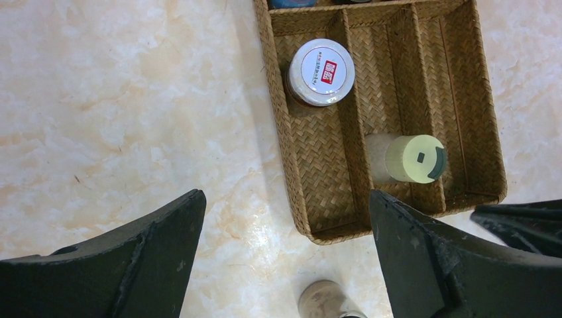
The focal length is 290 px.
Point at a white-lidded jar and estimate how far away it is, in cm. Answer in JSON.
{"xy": [321, 73], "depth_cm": 26.5}
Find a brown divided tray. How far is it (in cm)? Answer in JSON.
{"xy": [420, 93], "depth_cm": 33.9}
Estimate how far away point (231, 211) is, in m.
0.349
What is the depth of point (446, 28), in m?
0.392
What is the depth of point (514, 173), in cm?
41.8
